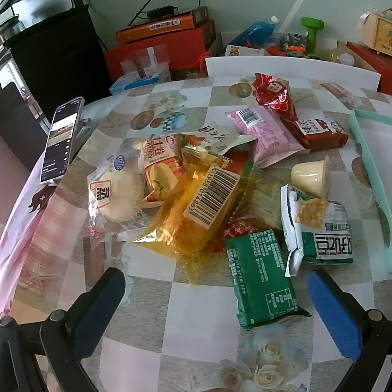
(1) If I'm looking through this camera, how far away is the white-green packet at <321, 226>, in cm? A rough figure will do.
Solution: Approximately 14 cm.
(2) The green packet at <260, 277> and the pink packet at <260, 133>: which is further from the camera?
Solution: The pink packet, I'd say.
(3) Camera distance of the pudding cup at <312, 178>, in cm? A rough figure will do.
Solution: Roughly 18 cm from the viewpoint.
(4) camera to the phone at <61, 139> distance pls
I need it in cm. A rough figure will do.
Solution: The camera is 31 cm from the phone at <61, 139>.
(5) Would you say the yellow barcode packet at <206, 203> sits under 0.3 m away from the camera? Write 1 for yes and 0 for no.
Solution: 1
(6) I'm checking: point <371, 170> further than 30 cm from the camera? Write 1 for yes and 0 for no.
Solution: 0
